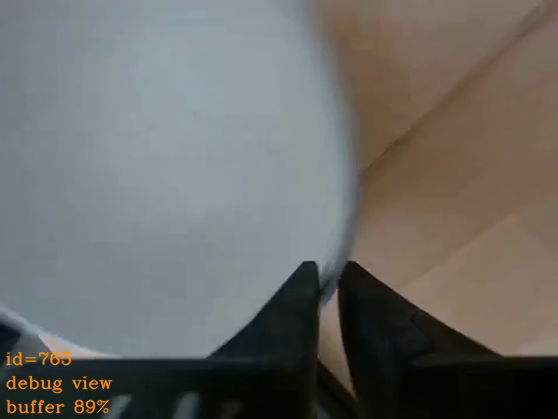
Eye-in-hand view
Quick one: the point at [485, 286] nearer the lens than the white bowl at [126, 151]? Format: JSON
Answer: {"estimate": true}
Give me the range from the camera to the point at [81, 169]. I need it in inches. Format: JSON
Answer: {"estimate_in": 6.6}
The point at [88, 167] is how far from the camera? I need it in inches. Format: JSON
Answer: {"estimate_in": 6.6}
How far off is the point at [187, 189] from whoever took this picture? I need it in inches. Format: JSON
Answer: {"estimate_in": 6.6}
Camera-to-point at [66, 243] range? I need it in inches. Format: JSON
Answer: {"estimate_in": 6.6}
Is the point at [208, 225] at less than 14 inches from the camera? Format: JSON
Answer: {"estimate": true}
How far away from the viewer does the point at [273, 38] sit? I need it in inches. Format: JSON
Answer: {"estimate_in": 5.2}
